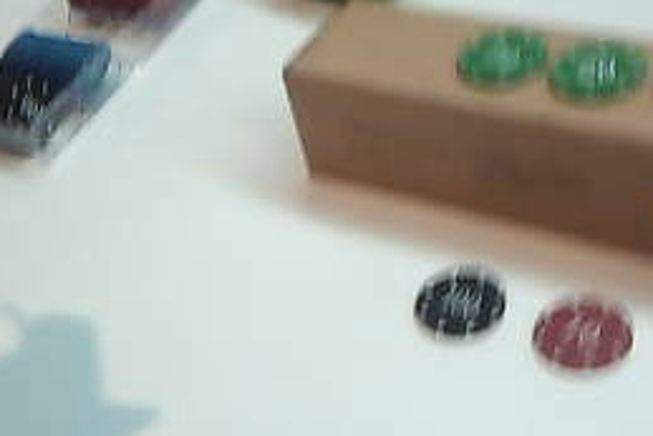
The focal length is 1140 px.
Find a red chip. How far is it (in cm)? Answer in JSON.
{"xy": [581, 333], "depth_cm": 46.1}
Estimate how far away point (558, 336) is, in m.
0.463
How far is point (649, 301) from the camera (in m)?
0.465
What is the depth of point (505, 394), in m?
0.450
